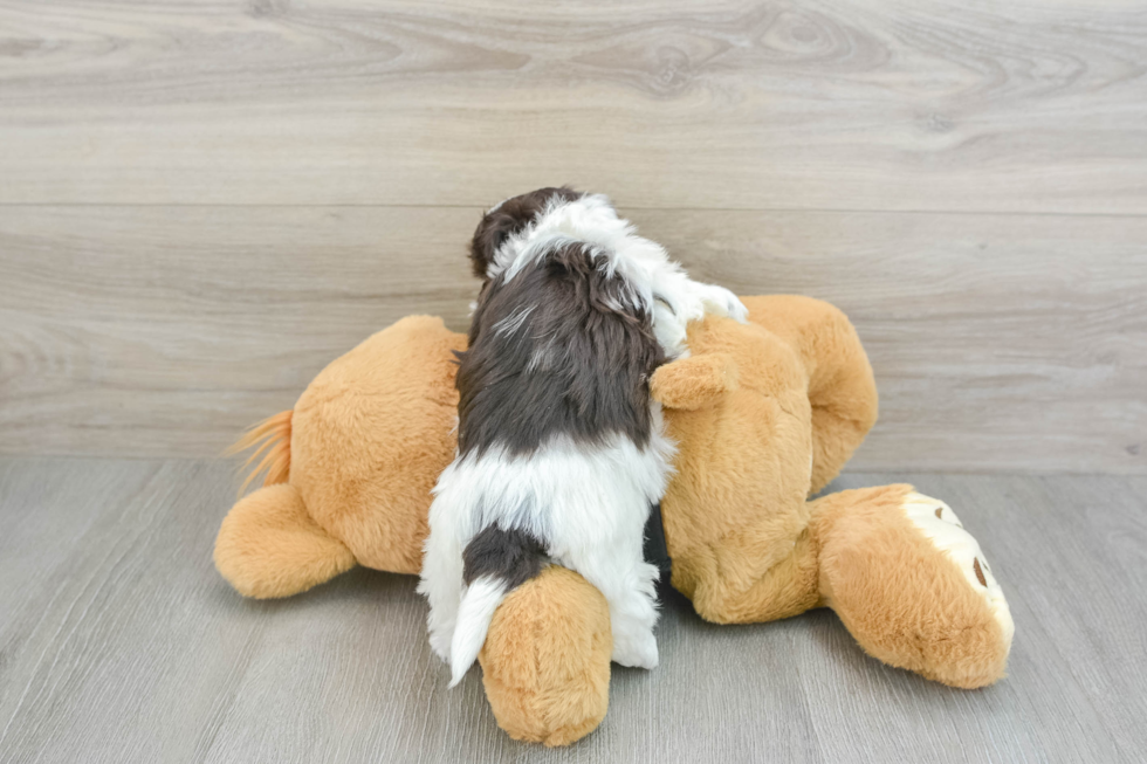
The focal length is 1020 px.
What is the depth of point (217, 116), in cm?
75.3
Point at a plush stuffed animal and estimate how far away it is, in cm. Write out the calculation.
Location: (713, 513)
Opposite edges: (239, 501), (970, 536)
Size in the image = √((970 - 239)² + (536 - 501)²) = 732 px
True size ≈ 46.0 cm
Distance from the camera = focal length · true size / size in the image = 1020 · 46.0 / 732 = 64.1 cm
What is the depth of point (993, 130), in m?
0.741
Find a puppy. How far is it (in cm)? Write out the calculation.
Location: (560, 417)
Opposite edges: (454, 683), (598, 195)
Size in the image = √((598 - 454)² + (683 - 195)²) = 509 px
True size ≈ 29.4 cm
Distance from the camera = focal length · true size / size in the image = 1020 · 29.4 / 509 = 58.9 cm
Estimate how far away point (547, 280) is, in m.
0.601
